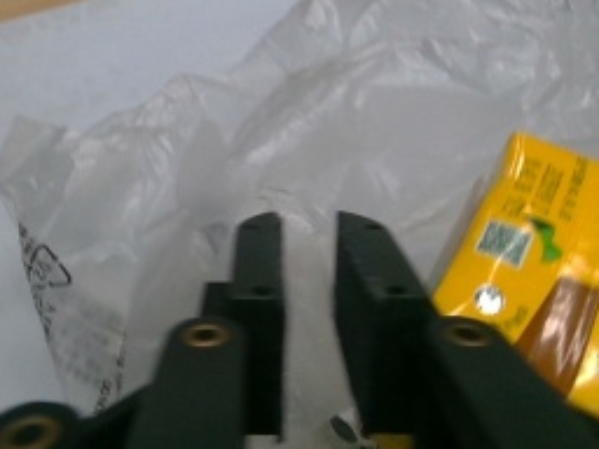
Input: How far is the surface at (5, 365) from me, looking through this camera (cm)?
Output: Approximately 19.8 centimeters.
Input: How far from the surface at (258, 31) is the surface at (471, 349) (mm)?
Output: Approximately 307 millimeters.
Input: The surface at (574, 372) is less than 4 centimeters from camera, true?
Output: no
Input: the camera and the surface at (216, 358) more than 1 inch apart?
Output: yes
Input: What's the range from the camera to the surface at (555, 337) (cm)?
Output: Estimated at 10.2 centimeters.
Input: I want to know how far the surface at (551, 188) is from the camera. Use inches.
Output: Somewhere near 4.8 inches.
